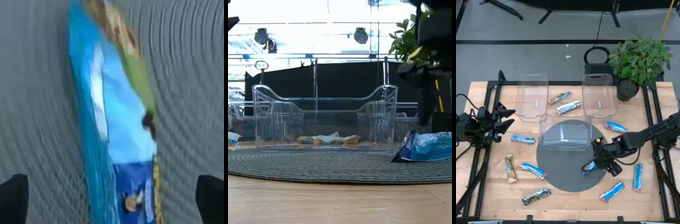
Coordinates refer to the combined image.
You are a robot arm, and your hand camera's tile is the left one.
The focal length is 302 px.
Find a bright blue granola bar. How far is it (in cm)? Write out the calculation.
Position in the image: (119, 134)
Endpoints: (79, 130), (155, 119)
Size in the image = √((155 − 79)² + (130 − 119)²) = 77 px
True size ≈ 3.1 cm
Distance = focal length × true size ÷ size in the image = 302 × 3.1 ÷ 77 = 12.2 cm
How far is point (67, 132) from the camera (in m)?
0.145
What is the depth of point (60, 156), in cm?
14.4
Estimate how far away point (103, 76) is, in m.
0.117
